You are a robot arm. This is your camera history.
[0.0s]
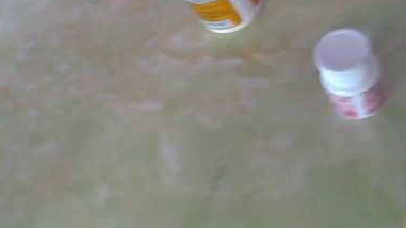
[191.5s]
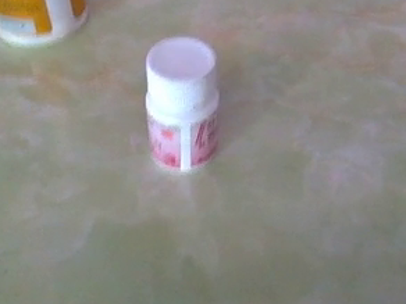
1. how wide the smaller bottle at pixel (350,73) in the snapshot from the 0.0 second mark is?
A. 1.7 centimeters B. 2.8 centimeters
B.
